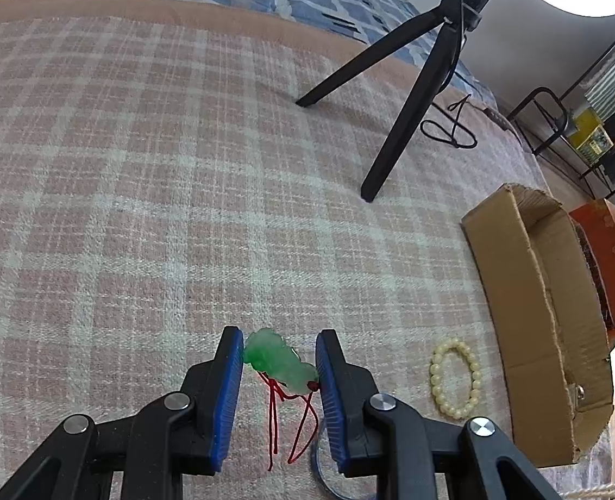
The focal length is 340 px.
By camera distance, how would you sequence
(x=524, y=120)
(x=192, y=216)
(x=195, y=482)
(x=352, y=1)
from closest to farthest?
(x=195, y=482), (x=192, y=216), (x=352, y=1), (x=524, y=120)

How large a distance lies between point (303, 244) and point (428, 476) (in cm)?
17.4

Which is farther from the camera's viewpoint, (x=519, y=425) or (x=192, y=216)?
(x=519, y=425)

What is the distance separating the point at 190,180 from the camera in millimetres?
203

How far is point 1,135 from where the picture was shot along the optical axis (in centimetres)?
15.1

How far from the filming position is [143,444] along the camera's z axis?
0.195 feet

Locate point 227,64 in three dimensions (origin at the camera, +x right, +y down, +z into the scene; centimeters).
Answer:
(-7.2, -17.6, 27.7)

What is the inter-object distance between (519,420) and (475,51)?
197.0 cm

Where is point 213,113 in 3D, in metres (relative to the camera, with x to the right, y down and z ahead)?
(-0.071, -0.107, 0.239)

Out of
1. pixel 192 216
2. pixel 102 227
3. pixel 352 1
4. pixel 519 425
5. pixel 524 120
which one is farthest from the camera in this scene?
pixel 524 120

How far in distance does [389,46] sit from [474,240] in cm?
18.7

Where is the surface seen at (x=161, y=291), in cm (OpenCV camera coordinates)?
(-7.7, 2.2, 16.5)

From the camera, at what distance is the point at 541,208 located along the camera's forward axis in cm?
32.9

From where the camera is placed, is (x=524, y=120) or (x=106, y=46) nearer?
(x=106, y=46)

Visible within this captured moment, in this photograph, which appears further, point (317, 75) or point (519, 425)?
point (317, 75)

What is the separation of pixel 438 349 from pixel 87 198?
0.830ft

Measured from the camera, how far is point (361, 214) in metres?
0.254

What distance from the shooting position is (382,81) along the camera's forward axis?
38.9cm

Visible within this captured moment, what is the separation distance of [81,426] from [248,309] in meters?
0.124

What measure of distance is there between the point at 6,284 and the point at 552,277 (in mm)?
516

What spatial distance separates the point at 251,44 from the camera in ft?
1.018

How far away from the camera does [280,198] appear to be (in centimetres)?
22.7

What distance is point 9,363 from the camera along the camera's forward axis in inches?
4.25
